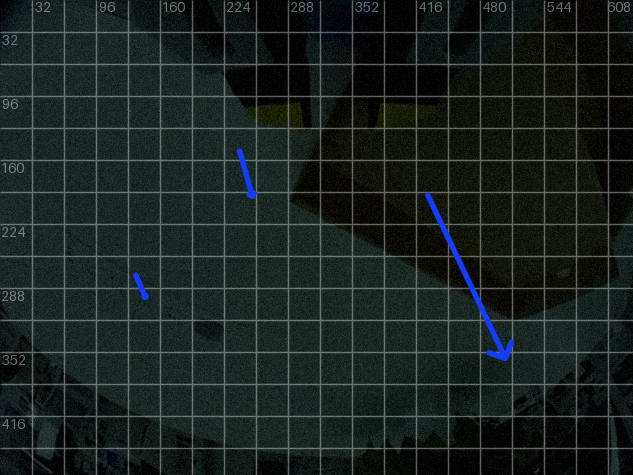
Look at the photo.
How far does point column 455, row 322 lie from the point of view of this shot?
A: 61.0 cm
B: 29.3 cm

B

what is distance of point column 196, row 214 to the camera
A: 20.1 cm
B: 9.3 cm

A

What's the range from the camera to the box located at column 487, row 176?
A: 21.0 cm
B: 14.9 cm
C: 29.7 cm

B

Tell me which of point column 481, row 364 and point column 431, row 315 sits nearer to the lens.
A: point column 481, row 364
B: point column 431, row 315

B

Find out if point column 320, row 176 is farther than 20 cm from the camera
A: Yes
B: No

B

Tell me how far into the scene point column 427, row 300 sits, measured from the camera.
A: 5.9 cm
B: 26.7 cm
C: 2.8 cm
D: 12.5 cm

B

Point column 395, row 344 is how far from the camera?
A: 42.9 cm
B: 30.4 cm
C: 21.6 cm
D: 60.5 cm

B

